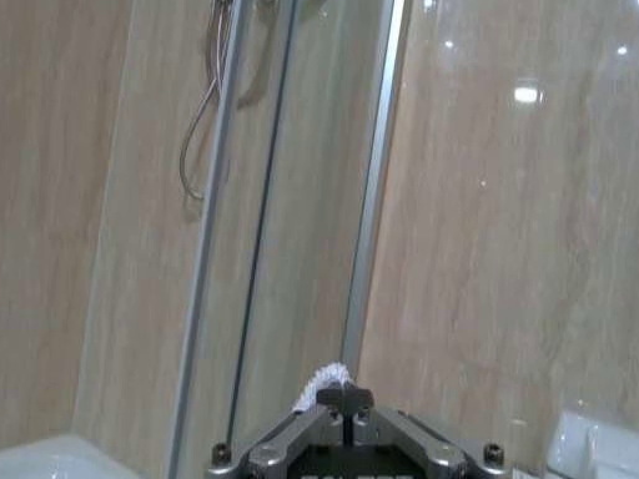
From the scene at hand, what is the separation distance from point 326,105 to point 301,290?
325 millimetres

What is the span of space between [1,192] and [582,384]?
49.68 inches

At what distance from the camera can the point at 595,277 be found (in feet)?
2.30

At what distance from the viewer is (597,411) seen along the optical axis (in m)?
0.68

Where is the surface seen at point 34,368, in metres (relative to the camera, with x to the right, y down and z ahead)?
(-0.756, 0.257, 1.054)

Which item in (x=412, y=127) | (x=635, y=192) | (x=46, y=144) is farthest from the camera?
(x=46, y=144)

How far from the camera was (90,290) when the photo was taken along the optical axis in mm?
1180

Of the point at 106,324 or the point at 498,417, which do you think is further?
the point at 106,324

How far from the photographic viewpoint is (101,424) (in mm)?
1134

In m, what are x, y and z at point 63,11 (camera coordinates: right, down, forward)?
(-0.638, -0.424, 1.023)

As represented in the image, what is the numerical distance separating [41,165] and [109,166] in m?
0.19

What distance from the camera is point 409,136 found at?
2.802 feet

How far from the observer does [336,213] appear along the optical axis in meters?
0.90

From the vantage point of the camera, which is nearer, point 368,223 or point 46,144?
point 368,223

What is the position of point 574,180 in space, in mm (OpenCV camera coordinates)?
(463, -80, 728)

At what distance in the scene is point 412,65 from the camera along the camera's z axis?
86.2 centimetres

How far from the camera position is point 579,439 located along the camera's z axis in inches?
21.73

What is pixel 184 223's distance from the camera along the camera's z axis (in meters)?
1.07

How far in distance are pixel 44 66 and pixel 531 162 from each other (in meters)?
1.11

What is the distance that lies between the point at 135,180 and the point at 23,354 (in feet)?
1.45

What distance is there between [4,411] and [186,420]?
835 mm

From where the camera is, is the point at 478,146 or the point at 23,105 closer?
the point at 478,146

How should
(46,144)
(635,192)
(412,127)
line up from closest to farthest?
(635,192), (412,127), (46,144)
